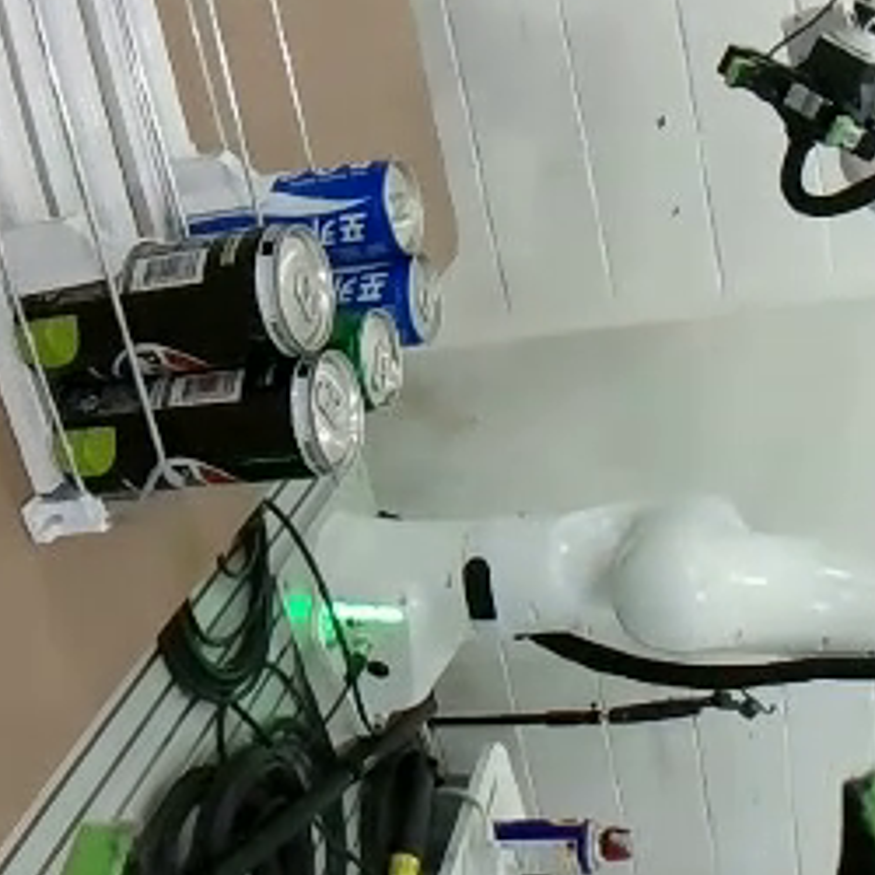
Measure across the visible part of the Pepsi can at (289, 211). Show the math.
True size ≈ 13.1 cm
Endpoints: (182, 209), (420, 214)
Size in pixels = √((420 - 182)² + (214 - 209)²) = 238 px
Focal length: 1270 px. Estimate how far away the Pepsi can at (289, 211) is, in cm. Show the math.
Depth = focal length × true size / size in pixels = 1270 × 13.1 / 238 = 69.9 cm
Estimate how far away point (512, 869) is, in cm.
135.2
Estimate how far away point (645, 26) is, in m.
2.00
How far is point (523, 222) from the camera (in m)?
2.18
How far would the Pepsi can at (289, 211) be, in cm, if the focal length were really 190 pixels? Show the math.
Depth = focal length × true size / size in pixels = 190 × 13.1 / 238 = 10.5 cm
